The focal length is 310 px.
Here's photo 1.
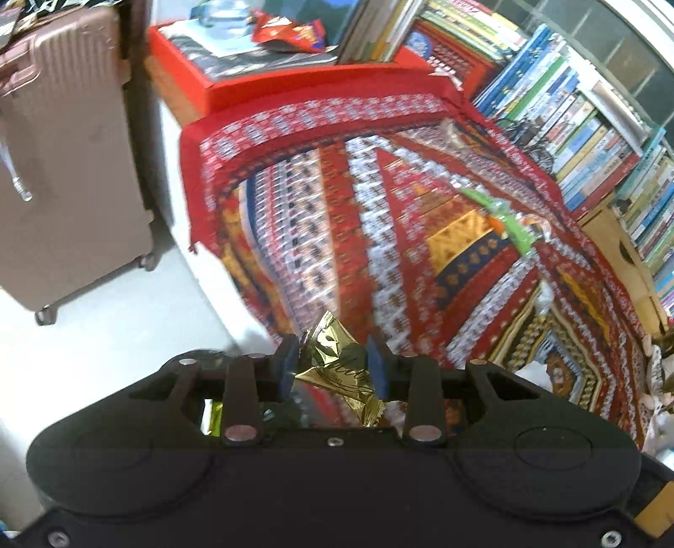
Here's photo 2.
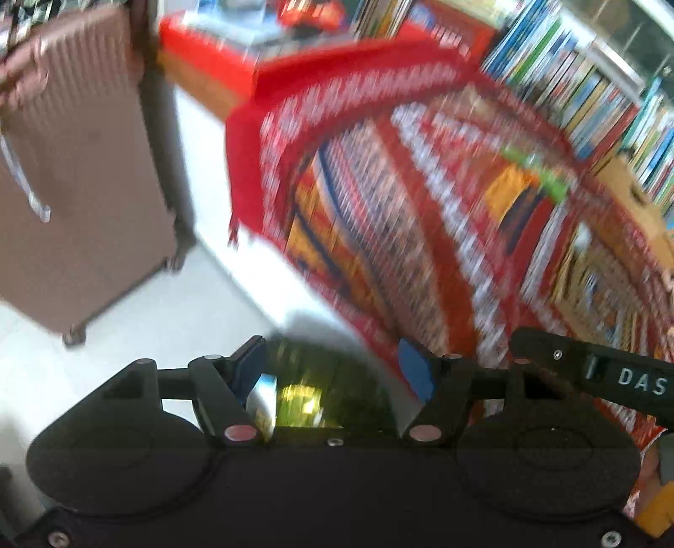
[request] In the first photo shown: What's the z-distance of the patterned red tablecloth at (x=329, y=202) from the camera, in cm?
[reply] Approximately 32.6 cm
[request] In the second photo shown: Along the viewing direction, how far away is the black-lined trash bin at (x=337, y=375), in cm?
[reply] Approximately 53.1 cm
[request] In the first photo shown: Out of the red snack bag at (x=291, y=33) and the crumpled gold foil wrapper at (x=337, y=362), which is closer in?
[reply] The crumpled gold foil wrapper
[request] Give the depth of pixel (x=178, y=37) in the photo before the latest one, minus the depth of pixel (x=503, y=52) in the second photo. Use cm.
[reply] -16.5 cm
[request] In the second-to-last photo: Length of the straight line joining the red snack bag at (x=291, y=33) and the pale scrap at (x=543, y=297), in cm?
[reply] Approximately 52.5 cm
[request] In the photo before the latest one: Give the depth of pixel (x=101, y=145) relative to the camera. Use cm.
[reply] Approximately 45.3 cm
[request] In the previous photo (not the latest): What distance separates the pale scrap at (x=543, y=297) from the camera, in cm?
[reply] Approximately 35.3 cm
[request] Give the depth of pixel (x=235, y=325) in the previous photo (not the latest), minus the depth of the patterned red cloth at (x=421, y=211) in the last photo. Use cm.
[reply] 42.5 cm
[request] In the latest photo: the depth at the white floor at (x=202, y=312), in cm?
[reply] Approximately 84.4 cm
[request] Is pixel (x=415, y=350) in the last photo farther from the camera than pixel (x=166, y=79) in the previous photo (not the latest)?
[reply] No
